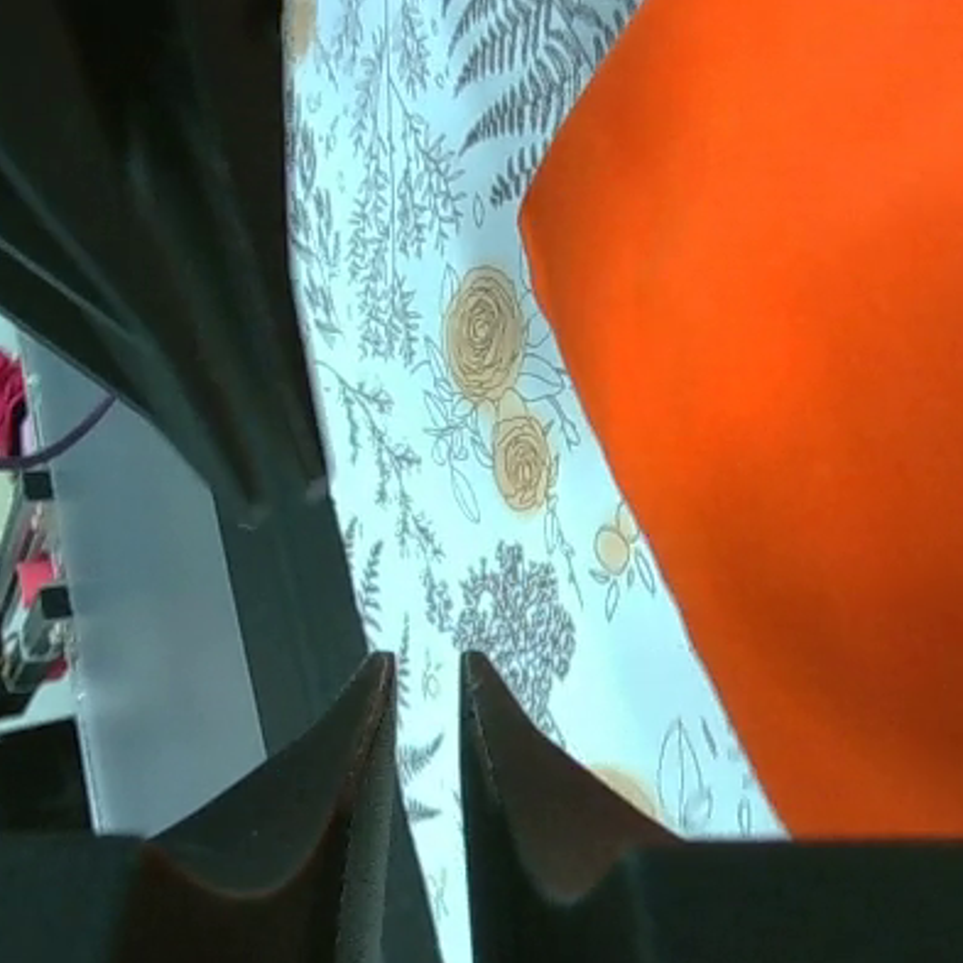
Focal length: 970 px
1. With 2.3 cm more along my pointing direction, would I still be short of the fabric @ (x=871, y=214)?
yes
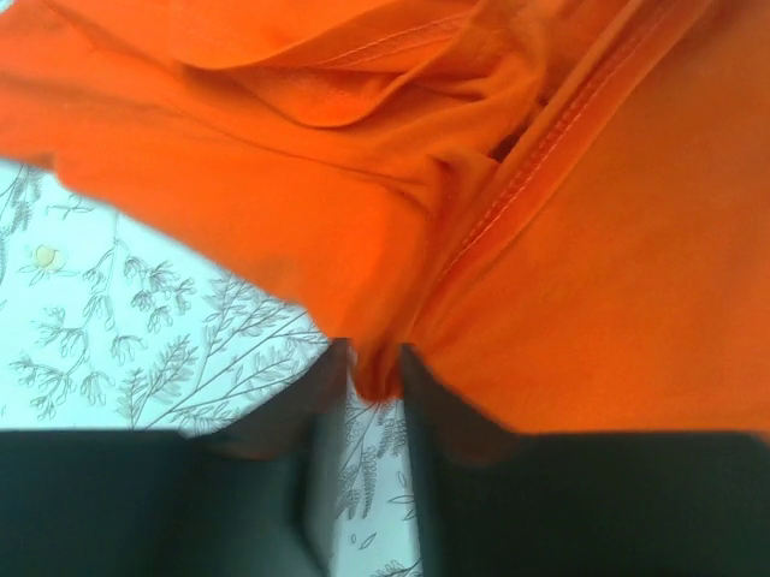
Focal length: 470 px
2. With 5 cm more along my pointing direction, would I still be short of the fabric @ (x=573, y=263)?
no
